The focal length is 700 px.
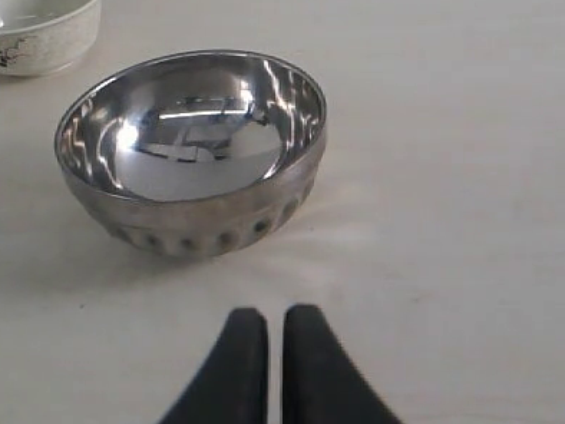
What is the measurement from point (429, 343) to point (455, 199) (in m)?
0.10

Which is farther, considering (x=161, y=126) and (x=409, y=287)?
(x=161, y=126)

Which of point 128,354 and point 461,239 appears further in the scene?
point 461,239

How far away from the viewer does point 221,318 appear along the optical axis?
33.8cm

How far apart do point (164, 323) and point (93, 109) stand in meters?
0.12

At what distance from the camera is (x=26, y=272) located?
37.2 centimetres

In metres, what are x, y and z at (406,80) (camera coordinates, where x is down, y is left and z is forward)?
(-0.091, -0.086, 0.488)

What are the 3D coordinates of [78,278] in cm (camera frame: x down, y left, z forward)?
(3.4, 10.5, 36.6)

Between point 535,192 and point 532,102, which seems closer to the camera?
point 535,192

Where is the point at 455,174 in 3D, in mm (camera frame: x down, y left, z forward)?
(-22, -99, 407)

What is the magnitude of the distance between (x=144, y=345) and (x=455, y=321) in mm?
143

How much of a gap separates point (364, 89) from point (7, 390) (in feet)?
0.96

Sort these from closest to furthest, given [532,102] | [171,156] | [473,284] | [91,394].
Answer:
[91,394] → [473,284] → [171,156] → [532,102]

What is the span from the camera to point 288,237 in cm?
37.8

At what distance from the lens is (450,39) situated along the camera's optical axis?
52.7 centimetres

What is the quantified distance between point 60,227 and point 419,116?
0.23 metres

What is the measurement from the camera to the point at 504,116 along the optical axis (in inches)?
17.57

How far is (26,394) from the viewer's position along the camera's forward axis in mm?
316

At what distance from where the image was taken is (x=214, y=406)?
85mm

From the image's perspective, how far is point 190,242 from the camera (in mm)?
320

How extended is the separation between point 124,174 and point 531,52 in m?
0.31

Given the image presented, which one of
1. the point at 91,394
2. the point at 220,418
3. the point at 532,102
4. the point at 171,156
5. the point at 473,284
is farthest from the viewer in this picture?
the point at 532,102

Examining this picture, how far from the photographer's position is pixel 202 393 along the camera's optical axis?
88 millimetres
